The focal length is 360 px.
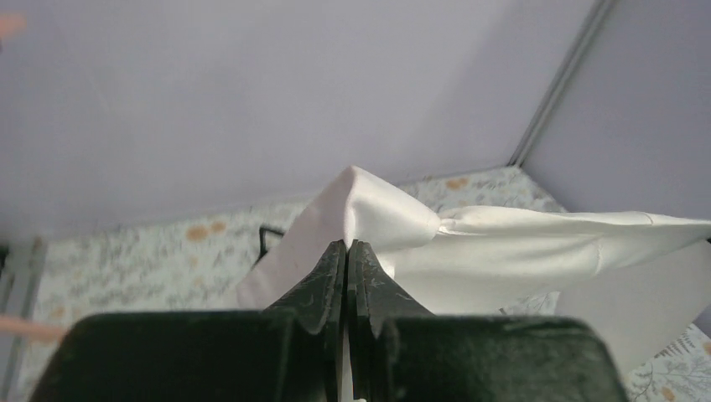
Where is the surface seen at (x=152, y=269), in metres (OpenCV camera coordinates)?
(-0.352, 0.111, 0.615)

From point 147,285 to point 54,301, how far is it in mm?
127

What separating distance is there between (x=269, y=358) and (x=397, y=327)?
12 millimetres

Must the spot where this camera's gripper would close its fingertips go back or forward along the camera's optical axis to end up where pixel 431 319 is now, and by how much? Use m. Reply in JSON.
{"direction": "back", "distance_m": 0.116}

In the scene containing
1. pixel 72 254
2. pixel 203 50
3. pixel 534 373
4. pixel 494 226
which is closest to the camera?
pixel 534 373

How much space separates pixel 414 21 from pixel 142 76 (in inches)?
17.98

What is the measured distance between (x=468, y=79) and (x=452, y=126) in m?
0.116

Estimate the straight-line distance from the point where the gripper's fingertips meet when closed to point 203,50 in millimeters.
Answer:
515

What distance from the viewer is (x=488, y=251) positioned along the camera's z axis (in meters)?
0.191

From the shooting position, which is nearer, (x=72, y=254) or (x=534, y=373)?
(x=534, y=373)

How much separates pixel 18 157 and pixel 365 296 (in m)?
0.683

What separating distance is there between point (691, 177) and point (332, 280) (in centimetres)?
89.3

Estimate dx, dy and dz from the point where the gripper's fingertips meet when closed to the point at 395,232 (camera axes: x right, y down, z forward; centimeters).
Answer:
(1.9, -0.6, 1.1)

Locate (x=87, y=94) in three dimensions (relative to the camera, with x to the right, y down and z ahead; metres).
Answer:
(-0.389, -0.160, 0.514)

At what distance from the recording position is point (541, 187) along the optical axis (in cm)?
99.2

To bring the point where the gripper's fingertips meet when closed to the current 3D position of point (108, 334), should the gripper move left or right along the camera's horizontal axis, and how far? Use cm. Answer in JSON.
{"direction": "left", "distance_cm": 2.0}

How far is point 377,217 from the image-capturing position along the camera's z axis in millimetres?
154

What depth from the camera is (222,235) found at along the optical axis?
69.1 centimetres

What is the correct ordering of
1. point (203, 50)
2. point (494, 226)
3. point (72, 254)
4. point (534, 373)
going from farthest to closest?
point (72, 254) → point (203, 50) → point (494, 226) → point (534, 373)

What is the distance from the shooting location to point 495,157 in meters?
1.007

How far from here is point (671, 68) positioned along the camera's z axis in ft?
2.280

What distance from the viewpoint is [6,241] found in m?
0.610

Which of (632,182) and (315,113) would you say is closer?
(315,113)

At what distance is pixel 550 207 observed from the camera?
924 mm

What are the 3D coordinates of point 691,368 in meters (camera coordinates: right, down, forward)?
(0.590, 0.290, 0.633)

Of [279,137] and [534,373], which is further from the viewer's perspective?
[279,137]

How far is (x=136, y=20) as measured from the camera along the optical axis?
480 mm
